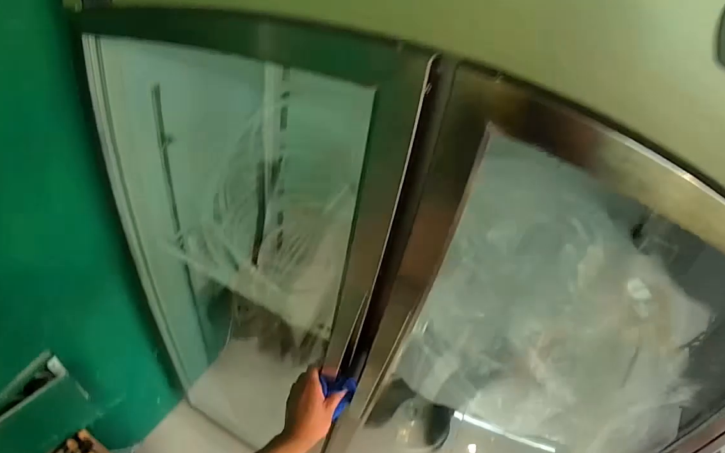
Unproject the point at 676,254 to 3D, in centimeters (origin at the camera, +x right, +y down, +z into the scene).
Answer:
(190.3, 15.3, 179.7)

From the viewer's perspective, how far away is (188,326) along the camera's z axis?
3.457ft

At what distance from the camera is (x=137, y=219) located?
729 millimetres

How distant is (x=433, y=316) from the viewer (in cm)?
56.2

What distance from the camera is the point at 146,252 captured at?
0.782m

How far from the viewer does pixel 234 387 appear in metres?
1.287

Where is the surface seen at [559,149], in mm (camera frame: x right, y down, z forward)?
(162, -62, 288)

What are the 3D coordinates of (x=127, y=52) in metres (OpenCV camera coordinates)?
(-0.397, -0.307, 0.544)

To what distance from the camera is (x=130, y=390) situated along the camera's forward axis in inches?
38.45

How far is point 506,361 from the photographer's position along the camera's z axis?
22.31 inches

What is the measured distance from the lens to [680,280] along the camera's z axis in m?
1.937

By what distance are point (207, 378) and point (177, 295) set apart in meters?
0.484

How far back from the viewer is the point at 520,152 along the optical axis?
1.655 ft
